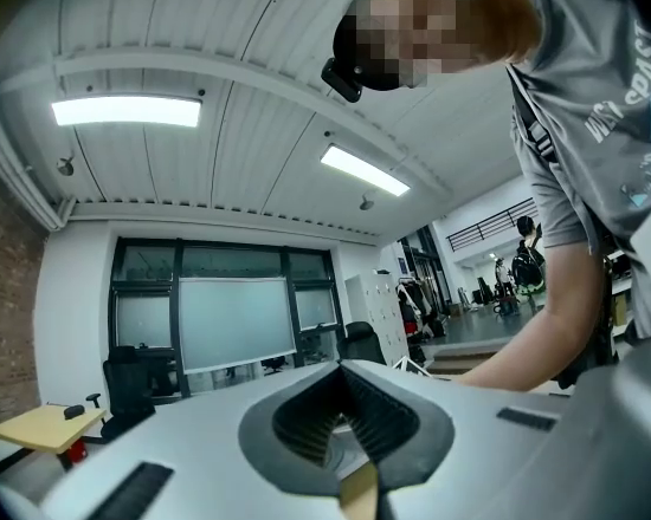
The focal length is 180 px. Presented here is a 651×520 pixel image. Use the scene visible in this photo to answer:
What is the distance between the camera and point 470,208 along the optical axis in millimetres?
4641

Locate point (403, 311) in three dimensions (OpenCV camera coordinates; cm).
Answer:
(173.9, 115.4, 366.1)

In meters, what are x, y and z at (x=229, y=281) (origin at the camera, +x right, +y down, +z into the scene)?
(-1.475, 0.318, 2.545)

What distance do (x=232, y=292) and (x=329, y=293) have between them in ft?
5.78

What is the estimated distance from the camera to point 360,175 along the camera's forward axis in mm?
1729

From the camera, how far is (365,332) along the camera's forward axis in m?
1.63

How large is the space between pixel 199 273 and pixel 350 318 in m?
2.60

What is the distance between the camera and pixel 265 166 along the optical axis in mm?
1877

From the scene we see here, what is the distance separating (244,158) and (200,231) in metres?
1.22

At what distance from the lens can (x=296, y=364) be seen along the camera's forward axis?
101.03 inches

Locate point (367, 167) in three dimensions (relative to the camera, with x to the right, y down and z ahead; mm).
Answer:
(402, -926, 1631)

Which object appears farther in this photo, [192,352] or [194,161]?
[192,352]

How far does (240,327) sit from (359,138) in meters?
2.89

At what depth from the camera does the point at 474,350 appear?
2.23 m

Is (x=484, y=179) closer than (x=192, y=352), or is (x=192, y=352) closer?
(x=192, y=352)

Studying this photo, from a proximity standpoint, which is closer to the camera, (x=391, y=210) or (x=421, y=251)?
(x=391, y=210)

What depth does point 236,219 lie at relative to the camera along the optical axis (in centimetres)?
249.0

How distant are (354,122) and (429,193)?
211.4 cm

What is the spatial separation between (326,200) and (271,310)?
1936mm

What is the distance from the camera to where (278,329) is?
2.70 meters

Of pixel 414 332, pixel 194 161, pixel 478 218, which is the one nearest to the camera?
pixel 194 161

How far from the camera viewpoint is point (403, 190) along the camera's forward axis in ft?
6.69

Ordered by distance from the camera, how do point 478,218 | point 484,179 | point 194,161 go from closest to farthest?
point 194,161, point 484,179, point 478,218
